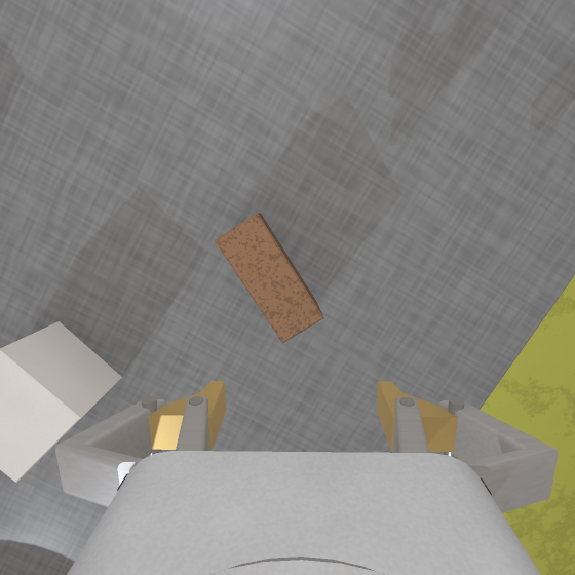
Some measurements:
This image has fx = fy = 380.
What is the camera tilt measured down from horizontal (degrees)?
80 deg.

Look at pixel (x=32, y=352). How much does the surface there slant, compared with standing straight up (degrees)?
0 deg.

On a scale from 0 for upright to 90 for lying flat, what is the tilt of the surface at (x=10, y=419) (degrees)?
90 deg.

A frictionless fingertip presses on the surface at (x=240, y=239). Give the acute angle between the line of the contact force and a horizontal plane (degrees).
90 deg.

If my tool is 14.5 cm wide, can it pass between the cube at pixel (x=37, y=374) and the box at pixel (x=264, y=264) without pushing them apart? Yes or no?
No.

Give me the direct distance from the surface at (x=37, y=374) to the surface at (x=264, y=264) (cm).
11.0 cm.

